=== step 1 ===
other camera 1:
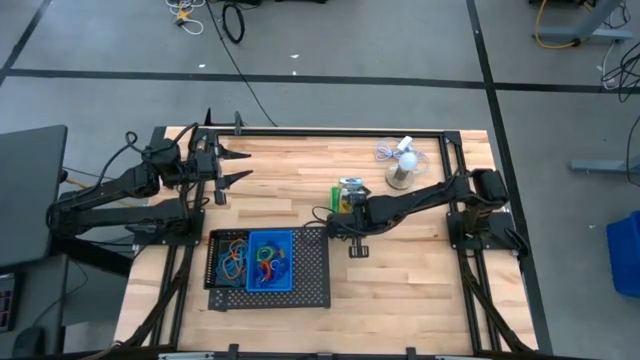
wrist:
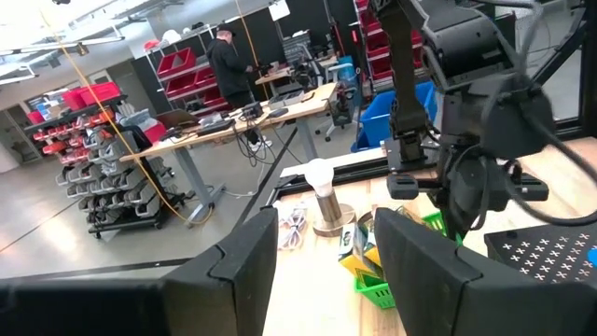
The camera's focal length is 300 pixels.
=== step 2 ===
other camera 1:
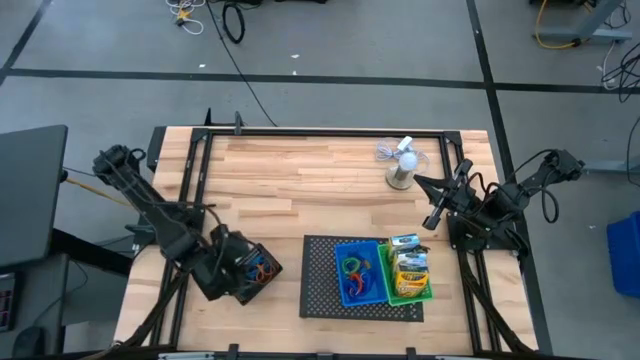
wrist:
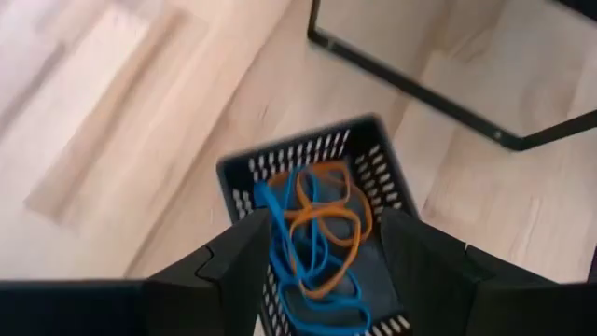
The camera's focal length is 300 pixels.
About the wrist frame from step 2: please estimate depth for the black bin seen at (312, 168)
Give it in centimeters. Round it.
24
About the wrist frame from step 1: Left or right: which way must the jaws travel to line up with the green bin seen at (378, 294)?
right
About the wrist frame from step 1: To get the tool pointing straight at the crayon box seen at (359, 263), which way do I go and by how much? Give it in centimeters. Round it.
right 7, down 19
